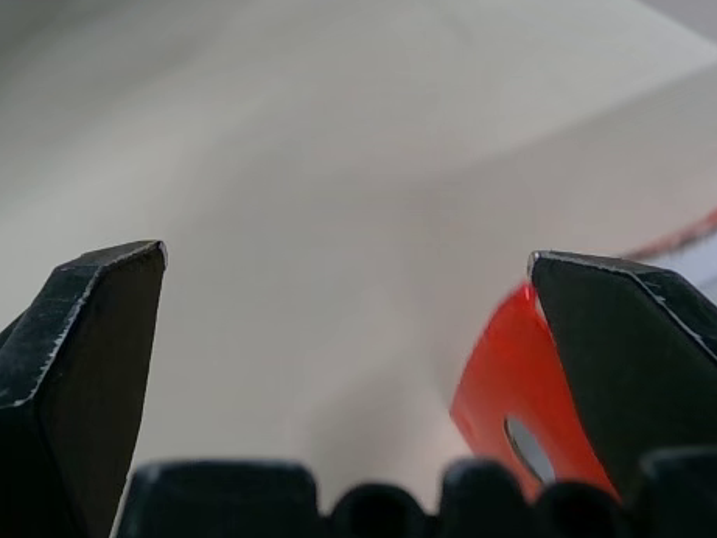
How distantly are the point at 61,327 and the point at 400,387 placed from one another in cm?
10.7

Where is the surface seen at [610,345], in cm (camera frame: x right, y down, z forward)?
(3.3, 1.0, 8.4)

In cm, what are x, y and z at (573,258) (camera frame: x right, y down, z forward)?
(3.2, -0.2, 9.6)

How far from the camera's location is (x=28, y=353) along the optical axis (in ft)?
0.20

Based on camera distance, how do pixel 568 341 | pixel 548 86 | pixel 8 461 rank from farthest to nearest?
pixel 548 86 → pixel 568 341 → pixel 8 461

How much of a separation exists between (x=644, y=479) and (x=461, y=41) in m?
0.21

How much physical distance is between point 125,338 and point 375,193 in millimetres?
126

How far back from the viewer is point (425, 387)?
0.524 ft

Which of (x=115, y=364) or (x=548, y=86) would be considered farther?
(x=548, y=86)

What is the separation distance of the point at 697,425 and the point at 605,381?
1.7 centimetres

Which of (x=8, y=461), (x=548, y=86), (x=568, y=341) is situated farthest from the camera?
(x=548, y=86)

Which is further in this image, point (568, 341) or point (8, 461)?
point (568, 341)

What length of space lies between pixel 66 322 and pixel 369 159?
0.15 metres

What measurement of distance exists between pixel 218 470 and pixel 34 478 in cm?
2.1

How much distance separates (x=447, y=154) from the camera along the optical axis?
0.674 feet

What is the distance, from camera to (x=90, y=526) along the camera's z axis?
2.56 inches

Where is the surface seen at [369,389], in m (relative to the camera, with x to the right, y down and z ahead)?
(0.002, 0.030, 0.158)

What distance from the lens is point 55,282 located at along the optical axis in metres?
0.07

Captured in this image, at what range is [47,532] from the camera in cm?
6.3

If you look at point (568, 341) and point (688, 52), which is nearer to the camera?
point (568, 341)

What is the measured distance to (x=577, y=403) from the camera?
0.09 m

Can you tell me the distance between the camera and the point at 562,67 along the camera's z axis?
23.0 centimetres

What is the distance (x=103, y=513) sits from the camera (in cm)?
6.9
